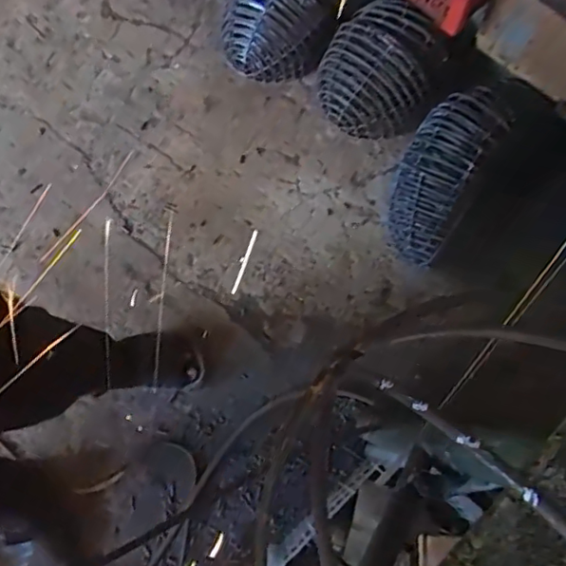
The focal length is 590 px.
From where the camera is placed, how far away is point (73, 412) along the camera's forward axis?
1.116m

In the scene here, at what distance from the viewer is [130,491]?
108.9 cm

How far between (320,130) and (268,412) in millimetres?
603

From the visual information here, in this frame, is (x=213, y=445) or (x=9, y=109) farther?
(x=9, y=109)

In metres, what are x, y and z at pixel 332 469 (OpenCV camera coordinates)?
(0.091, 0.341, 1.074)

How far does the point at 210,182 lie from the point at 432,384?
0.609m

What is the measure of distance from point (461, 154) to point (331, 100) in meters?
0.307

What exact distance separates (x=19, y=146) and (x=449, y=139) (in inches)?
34.98

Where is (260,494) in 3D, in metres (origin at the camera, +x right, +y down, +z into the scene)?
(-0.041, 0.392, 1.091)

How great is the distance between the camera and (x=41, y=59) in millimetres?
1299

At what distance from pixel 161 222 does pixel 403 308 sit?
1.699 ft

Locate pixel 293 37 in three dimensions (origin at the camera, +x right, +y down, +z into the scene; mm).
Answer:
(22, -502, 1202)

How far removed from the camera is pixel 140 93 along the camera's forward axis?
1287 mm

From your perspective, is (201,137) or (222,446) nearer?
(222,446)

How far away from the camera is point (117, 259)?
1201 mm

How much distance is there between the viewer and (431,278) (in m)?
1.179

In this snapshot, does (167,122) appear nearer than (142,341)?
No

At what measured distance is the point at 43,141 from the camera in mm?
1258

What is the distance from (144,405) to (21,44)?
836 millimetres

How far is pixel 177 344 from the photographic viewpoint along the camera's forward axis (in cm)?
115.4

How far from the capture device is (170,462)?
1107 mm
